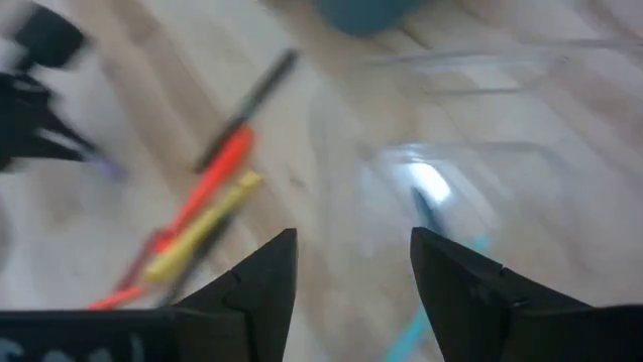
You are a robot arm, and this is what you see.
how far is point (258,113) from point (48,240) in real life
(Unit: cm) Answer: 24.7
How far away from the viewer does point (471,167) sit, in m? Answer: 0.245
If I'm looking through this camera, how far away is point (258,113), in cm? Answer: 29.7
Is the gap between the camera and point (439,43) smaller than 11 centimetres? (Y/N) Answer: N
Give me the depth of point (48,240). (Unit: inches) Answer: 12.7
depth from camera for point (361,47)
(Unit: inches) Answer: 11.3
